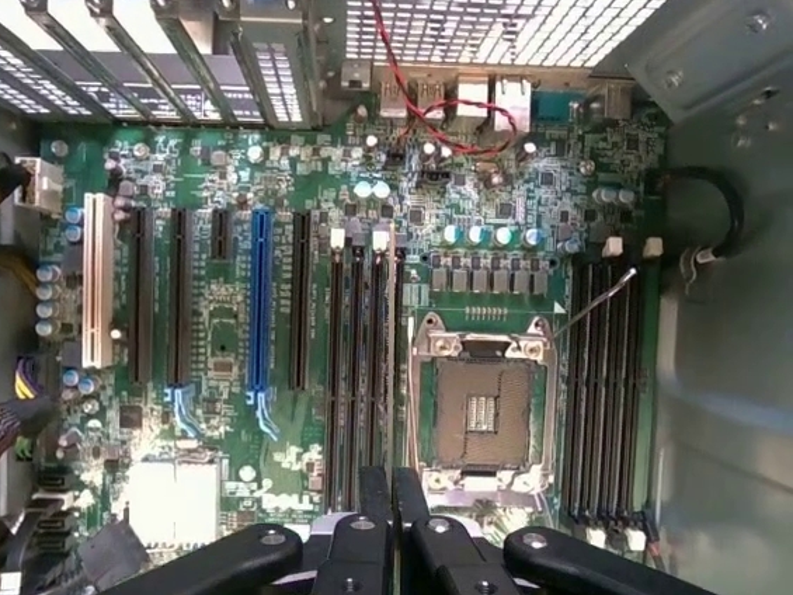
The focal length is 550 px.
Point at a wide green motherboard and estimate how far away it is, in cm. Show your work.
Position in the image: (209, 285)
Edge pixels: (45, 345), (657, 307)
Apparent size = sqrt((657 - 45)^2 + (345 - 307)^2) = 613 px
Real size: about 31.6 cm
Depth = focal length * real size / apparent size = 550 * 31.6 / 613 = 28.4 cm
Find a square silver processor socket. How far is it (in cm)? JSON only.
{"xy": [484, 404], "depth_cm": 28.5}
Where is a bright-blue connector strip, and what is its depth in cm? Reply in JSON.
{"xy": [260, 306], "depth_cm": 27.8}
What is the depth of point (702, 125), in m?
0.250
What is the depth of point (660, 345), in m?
0.286
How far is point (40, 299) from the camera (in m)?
0.277
